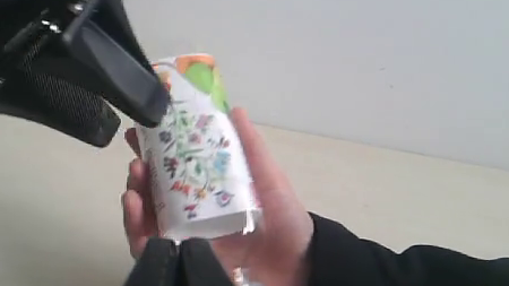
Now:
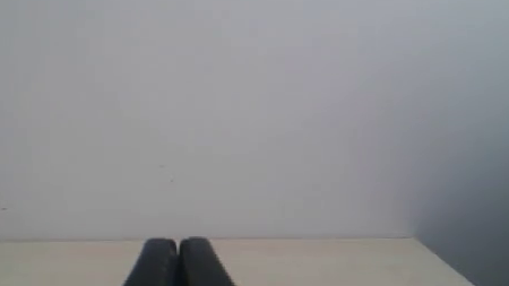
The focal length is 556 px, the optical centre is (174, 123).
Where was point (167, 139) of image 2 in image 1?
[400, 46]
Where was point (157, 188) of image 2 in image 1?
[376, 96]
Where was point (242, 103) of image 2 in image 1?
[502, 17]
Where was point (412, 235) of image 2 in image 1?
out of view
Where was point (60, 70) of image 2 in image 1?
out of view
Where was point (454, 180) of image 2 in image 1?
out of view
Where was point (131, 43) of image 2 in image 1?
out of view
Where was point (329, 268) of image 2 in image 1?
out of view
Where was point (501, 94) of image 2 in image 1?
out of view
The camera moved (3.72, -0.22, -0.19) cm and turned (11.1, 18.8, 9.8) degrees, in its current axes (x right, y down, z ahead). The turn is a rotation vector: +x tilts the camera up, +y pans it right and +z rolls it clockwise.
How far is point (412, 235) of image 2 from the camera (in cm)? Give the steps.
In image 1: out of view, so can't triangulate
Depth: about 76.0 cm
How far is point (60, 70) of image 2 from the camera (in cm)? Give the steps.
In image 1: out of view, so can't triangulate
Depth: about 64.6 cm
